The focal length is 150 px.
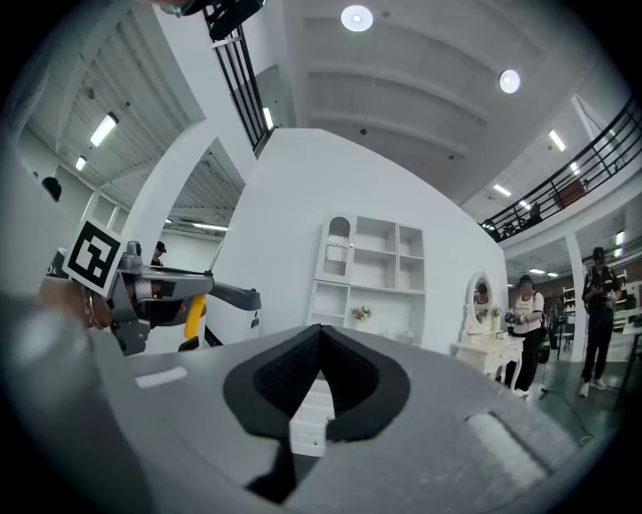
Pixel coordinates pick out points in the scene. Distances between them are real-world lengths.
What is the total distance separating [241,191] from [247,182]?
0.739ft

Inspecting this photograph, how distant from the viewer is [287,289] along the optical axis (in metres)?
1.401

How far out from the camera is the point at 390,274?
128.6 cm

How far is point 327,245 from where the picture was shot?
4.073 feet

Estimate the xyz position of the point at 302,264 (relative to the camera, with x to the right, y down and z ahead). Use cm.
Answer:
(-17.7, 10.9, 146.1)

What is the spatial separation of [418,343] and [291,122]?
14.954ft

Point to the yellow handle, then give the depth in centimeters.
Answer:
(196,314), 17.5 centimeters

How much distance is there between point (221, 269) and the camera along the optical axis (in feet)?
4.856

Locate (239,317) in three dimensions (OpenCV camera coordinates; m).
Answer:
(-0.514, 0.407, 0.851)

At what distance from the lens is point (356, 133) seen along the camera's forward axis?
3542 mm

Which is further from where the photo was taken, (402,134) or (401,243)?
(402,134)

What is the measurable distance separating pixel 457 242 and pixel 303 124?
4.303 metres

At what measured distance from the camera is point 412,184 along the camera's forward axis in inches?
68.25

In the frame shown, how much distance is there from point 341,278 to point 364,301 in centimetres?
40.3

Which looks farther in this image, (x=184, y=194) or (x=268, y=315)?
(x=184, y=194)

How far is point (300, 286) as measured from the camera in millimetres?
1403

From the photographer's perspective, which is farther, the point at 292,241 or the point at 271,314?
the point at 292,241

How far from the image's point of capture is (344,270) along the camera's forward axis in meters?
1.183
